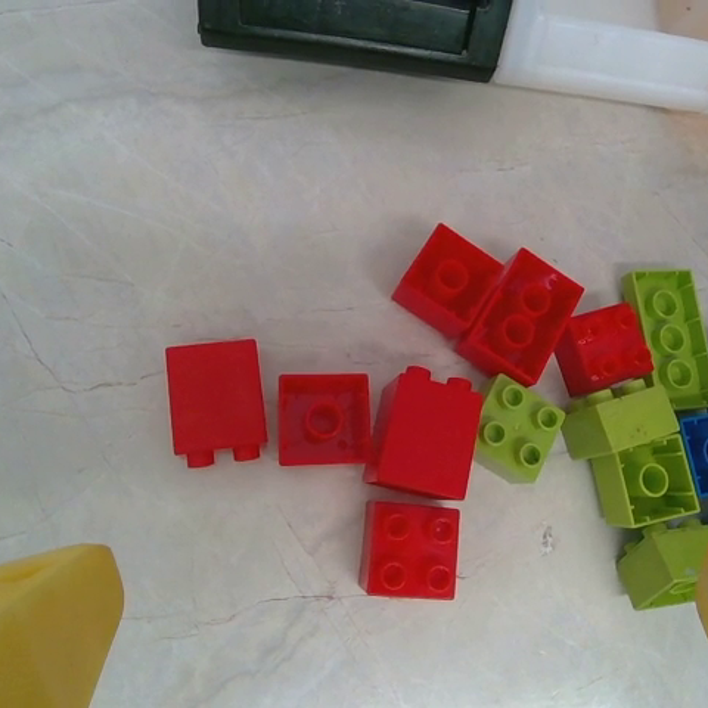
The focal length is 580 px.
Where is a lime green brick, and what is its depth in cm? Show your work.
Pixel: (642, 483)
Edges: (600, 495), (688, 473)
Apparent size = sqrt((688 - 600)**2 + (495 - 473)**2) = 91 px
Real size ~ 3.6 cm
Distance = focal length * real size / apparent size = 580 * 3.6 / 91 = 22.9 cm
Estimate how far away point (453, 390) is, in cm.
20.7
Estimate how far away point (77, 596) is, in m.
0.082
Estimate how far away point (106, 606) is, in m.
0.090
